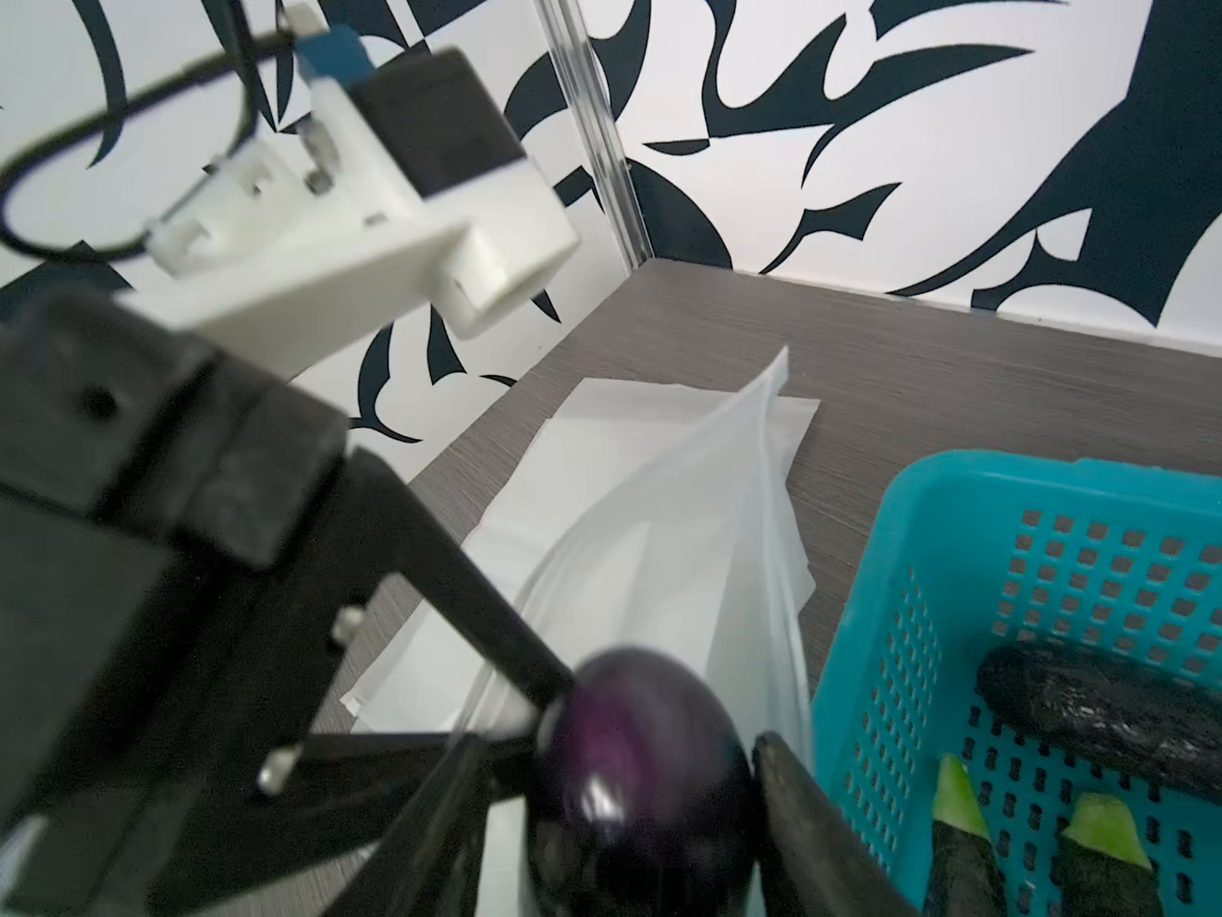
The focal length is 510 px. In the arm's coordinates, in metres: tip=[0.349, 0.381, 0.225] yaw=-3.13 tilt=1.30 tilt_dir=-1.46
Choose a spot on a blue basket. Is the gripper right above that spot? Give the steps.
Blue basket: at (1036, 485)
Going straight down, the gripper lands: below the picture
Offset right in the picture ≈ 0.135 m
Offset up in the picture ≈ 0.111 m
Picture right, in the arm's axes = (cos(yaw), sin(yaw)) = (cos(-3.13), sin(-3.13)) = (-1.000, -0.012)
Picture up, in the arm's axes = (-sin(yaw), cos(yaw)) = (0.012, -1.000)
Move = offset right × picture right + offset up × picture up = 0.135 × (-1.000, -0.012) + 0.111 × (0.012, -1.000) = (-0.134, -0.113) m
Target = tip + move = (0.349, 0.381) + (-0.134, -0.113) = (0.215, 0.268) m
Length of the move = √((-0.134)² + (-0.113)²) = 0.175 m
Lined up (within 0.02 m)? 0.175 ≥ 0.02, so no
